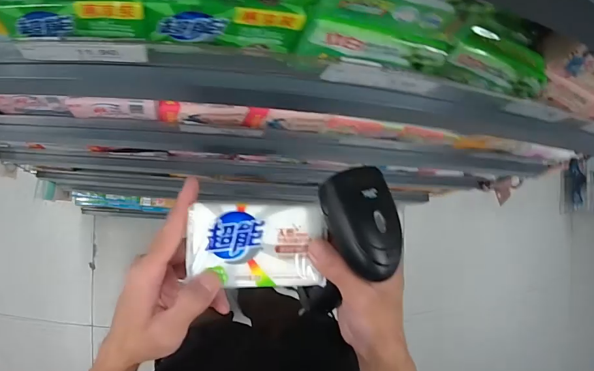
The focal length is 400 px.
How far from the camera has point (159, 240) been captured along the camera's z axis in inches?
11.69

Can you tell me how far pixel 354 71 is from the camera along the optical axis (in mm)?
304

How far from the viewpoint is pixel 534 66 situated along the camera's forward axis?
0.311 meters

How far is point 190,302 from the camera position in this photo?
28.0 centimetres

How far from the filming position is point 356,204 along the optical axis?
31.2cm

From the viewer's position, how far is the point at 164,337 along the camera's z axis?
27.4 centimetres

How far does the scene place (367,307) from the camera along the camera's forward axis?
1.047 feet
